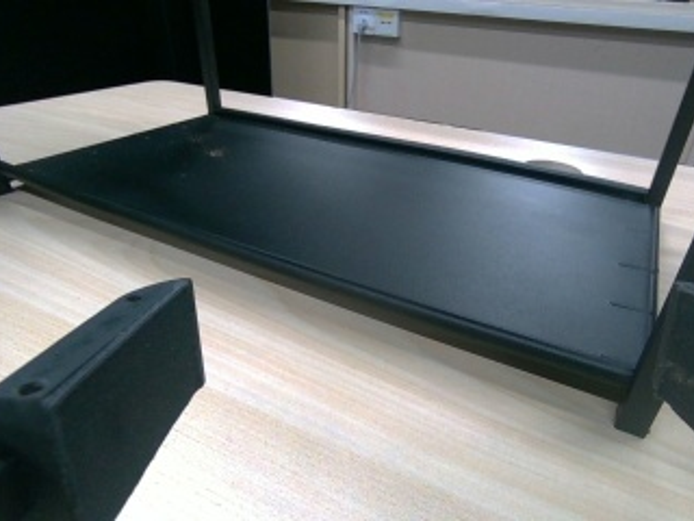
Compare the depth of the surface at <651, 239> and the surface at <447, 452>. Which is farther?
the surface at <651, 239>
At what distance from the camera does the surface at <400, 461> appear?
about 7.8 centimetres
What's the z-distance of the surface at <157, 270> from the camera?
about 13.9 centimetres
